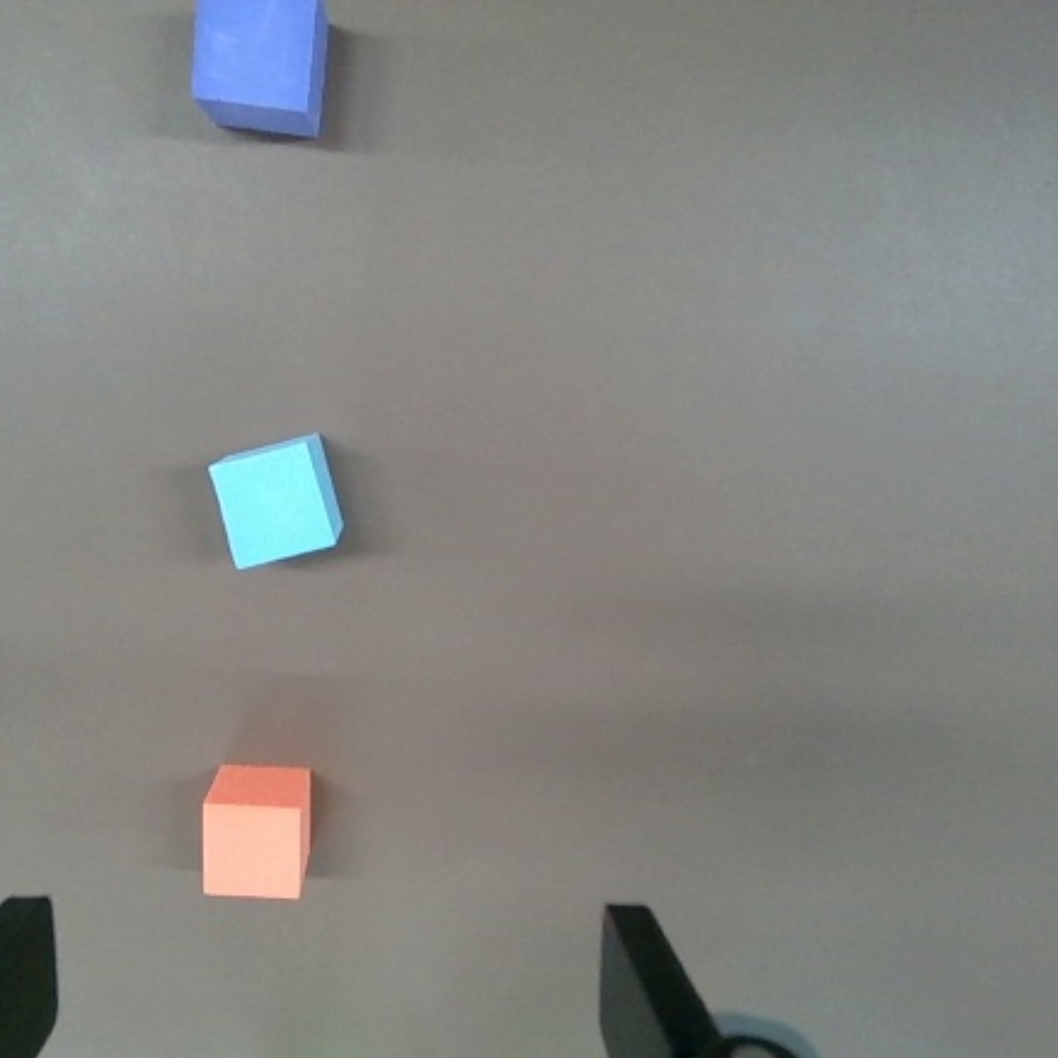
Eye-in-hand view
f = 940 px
If this photo were printed on thin paper, held up to a light and viewed from the back, on which side would the orange block located at x=255, y=805 be: right or left? Format: JSON
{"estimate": "right"}
To retreat from the blue block located at x=260, y=49, should a gripper at the image's centre head right or left in the picture? Format: JSON
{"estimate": "right"}
If paint floods the photo upward from the bottom, does the blue block located at x=260, y=49 stay clear of it longer than the orange block located at x=255, y=805? Format: JSON
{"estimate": "yes"}
With image rows numbered from the top starting at zero, is the row number of the blue block located at x=260, y=49 larger than that of the orange block located at x=255, y=805? Format: JSON
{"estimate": "no"}
